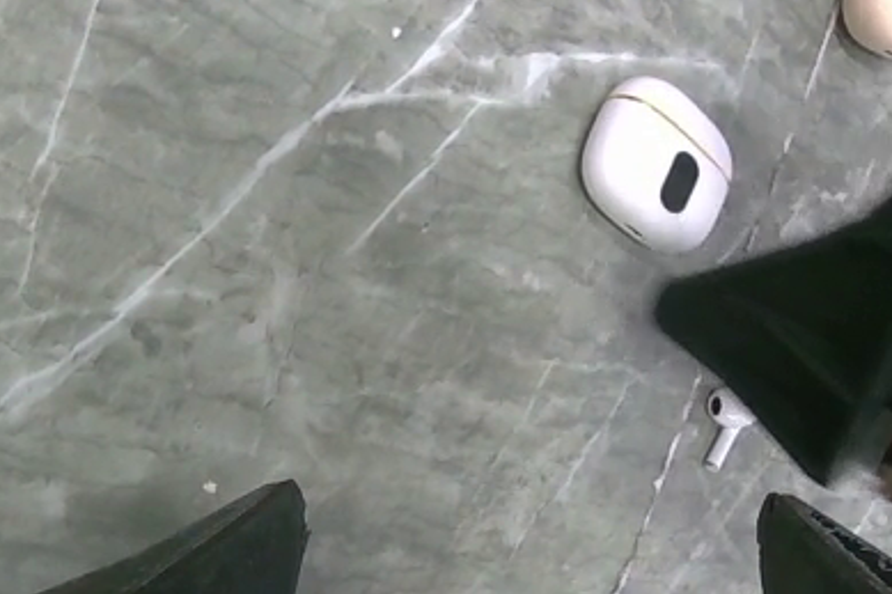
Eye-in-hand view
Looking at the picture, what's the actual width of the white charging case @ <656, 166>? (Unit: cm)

I'd estimate 5.0 centimeters.

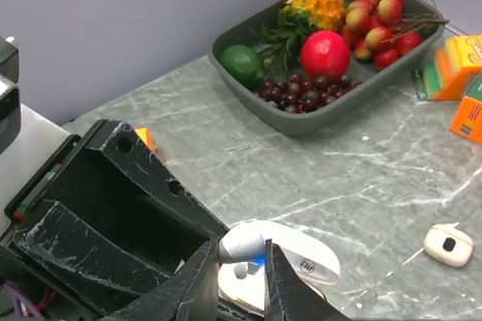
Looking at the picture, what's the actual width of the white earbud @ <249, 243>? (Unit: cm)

I'd estimate 1.7 centimeters.

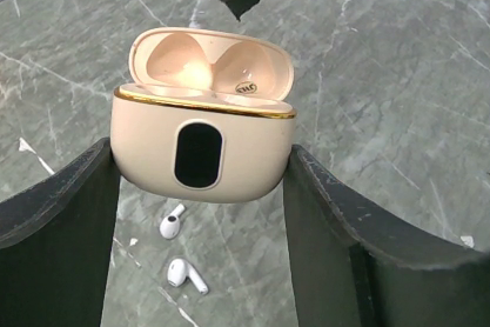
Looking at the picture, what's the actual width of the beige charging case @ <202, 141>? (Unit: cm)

I'd estimate 5.1 centimeters.

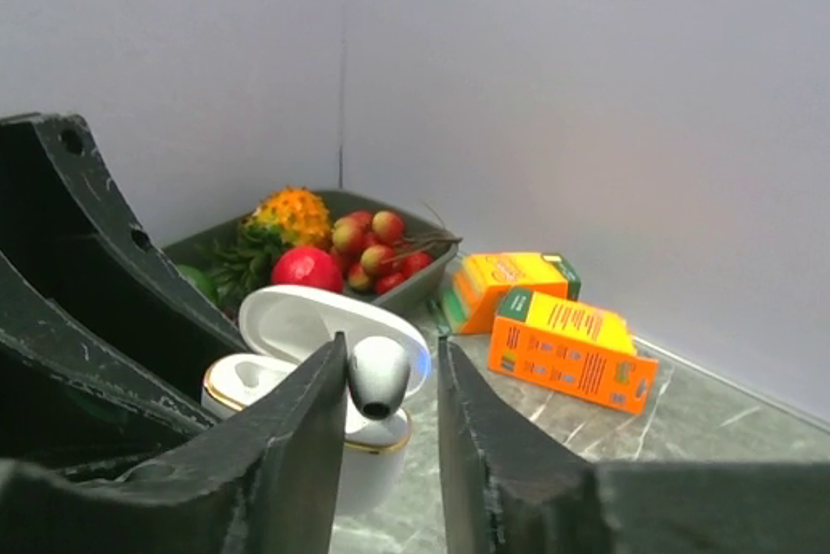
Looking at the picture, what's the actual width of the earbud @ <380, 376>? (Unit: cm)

I'd estimate 1.3 centimeters.

